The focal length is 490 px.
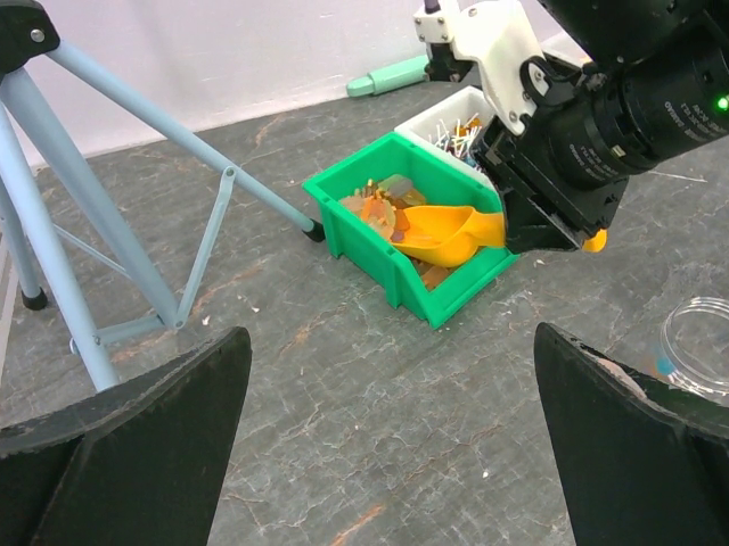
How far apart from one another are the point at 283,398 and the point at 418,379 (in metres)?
0.116

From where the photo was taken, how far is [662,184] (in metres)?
0.541

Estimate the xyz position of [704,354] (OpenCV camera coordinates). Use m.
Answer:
(0.296, 0.071, 0.407)

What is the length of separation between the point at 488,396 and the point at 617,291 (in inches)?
6.76

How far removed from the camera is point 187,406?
0.345 ft

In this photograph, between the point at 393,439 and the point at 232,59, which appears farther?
the point at 232,59

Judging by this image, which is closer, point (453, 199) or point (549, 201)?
point (549, 201)

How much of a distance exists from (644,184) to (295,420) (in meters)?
0.459

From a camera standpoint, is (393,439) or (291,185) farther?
(291,185)

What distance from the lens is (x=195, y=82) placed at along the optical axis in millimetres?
664

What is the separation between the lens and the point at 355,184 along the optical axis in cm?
50.8

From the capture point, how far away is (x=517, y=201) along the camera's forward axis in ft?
1.076

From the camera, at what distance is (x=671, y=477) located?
0.235ft

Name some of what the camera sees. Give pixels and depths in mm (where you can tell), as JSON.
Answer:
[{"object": "tabletop", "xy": [361, 432], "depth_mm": 396}, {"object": "clear round dish", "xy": [726, 355]}]

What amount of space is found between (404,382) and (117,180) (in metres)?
0.450

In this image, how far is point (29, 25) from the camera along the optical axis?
10.18 inches

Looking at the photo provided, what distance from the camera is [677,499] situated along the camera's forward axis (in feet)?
0.231

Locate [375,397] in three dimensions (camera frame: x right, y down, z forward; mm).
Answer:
(10, 105, 414)
